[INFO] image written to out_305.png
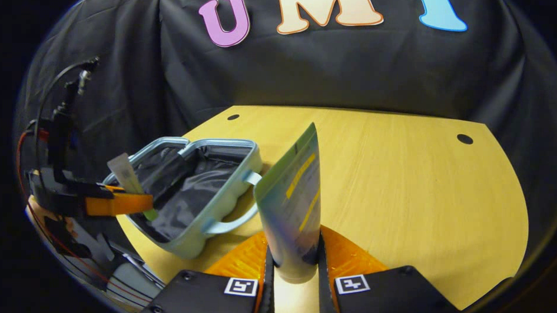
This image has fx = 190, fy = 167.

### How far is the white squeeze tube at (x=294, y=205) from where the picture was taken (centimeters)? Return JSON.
{"value_cm": 8.4}

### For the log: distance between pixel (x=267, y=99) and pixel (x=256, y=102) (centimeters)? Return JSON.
{"value_cm": 6.1}

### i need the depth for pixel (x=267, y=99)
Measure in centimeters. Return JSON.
{"value_cm": 73.3}

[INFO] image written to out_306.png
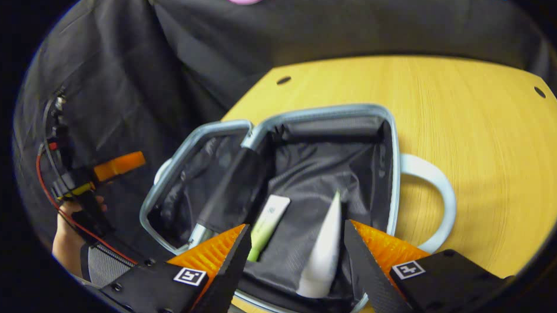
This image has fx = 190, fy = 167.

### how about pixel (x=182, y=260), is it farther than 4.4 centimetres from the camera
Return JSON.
{"value": true}

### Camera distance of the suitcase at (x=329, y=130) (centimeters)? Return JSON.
{"value_cm": 27.9}

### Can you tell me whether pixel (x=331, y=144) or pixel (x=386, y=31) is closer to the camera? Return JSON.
{"value": "pixel (x=331, y=144)"}

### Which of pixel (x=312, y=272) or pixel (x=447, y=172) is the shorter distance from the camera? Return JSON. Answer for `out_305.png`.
{"value": "pixel (x=312, y=272)"}

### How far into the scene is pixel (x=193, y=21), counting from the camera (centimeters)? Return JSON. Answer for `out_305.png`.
{"value_cm": 59.0}

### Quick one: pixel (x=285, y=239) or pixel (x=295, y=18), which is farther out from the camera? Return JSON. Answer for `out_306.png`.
{"value": "pixel (x=295, y=18)"}

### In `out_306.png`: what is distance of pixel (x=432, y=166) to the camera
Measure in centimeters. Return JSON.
{"value_cm": 16.6}

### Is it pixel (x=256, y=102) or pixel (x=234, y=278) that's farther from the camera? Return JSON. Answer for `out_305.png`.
{"value": "pixel (x=256, y=102)"}

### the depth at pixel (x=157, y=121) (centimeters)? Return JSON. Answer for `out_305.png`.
{"value_cm": 83.0}

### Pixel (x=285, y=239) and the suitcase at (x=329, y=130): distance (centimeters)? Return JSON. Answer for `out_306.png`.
{"value_cm": 19.1}

